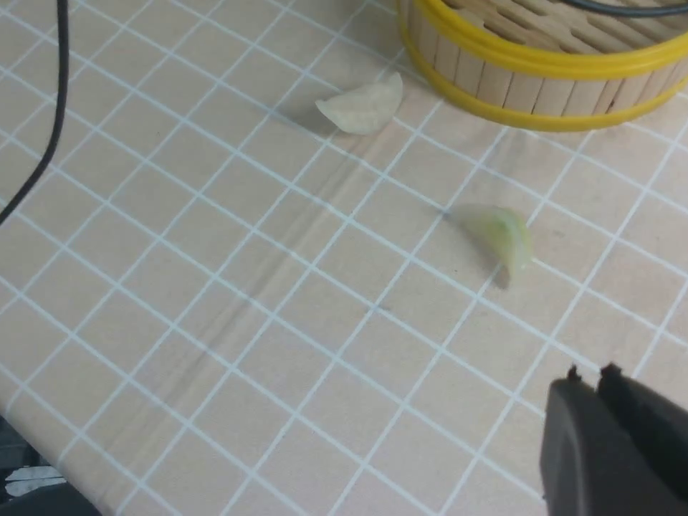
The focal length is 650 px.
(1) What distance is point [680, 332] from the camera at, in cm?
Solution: I'd estimate 37.6 centimetres.
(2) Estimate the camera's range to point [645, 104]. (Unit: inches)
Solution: I'd say 16.8 inches.
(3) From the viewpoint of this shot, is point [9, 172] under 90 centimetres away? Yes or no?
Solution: yes
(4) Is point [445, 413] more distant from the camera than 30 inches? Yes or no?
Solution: no
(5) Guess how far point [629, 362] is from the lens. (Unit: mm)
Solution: That's 371 millimetres.
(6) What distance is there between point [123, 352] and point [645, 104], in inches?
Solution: Close to 14.4 inches.
